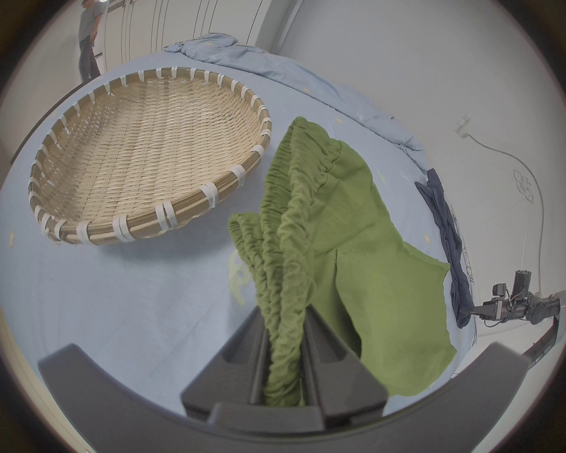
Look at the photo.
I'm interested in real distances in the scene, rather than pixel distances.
point (349, 113)–point (206, 326) distance ... 72.5cm
measured depth of point (349, 113) ... 48.4cm
Distance (point (161, 178), point (213, 300)) ... 14.9cm
estimated depth of point (161, 178) ... 14.5cm
3D distance between point (207, 339) and point (166, 310) ... 4.3cm
measured depth of point (207, 339) ... 10.5cm
point (213, 300) range from camera ... 12.1cm
distance camera to point (217, 140) ... 18.3cm
